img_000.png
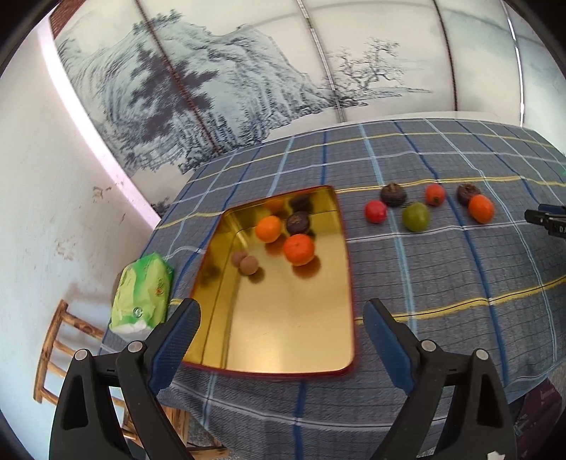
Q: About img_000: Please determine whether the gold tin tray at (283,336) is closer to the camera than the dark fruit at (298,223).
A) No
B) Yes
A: B
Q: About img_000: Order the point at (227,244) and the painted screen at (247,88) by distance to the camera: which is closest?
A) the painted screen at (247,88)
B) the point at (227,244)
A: B
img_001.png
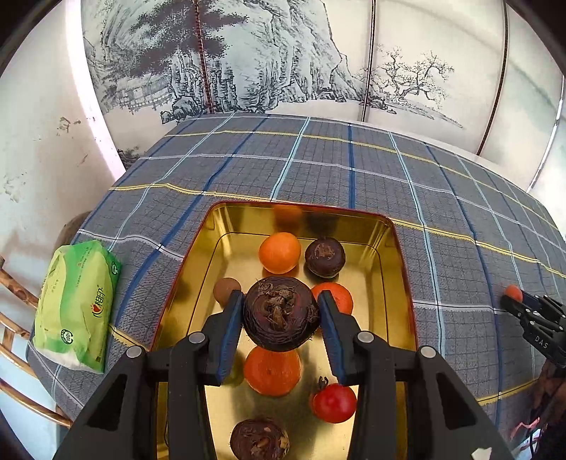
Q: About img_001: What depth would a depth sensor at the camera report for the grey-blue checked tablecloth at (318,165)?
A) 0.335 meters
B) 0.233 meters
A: A
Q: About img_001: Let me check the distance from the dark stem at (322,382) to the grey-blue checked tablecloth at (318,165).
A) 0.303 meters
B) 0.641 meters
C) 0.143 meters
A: A
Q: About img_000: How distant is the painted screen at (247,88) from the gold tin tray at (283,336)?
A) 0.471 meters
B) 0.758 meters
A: B
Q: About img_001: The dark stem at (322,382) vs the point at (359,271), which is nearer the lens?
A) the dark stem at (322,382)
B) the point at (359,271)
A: A
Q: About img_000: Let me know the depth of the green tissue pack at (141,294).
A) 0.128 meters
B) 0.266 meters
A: B
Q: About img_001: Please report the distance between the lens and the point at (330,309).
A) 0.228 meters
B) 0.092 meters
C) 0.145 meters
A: B
